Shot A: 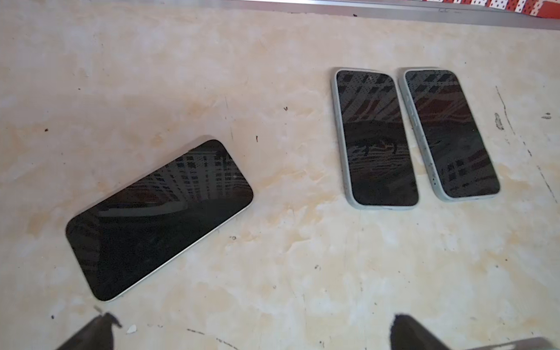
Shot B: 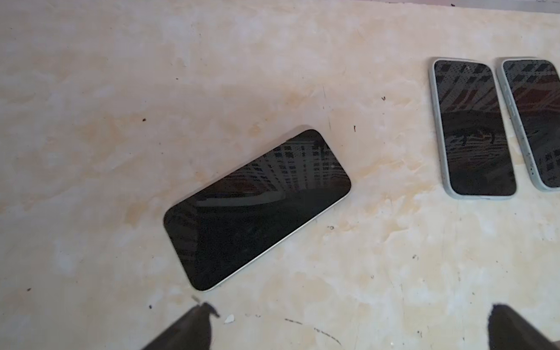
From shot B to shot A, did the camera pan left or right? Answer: right
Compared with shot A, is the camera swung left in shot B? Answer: yes
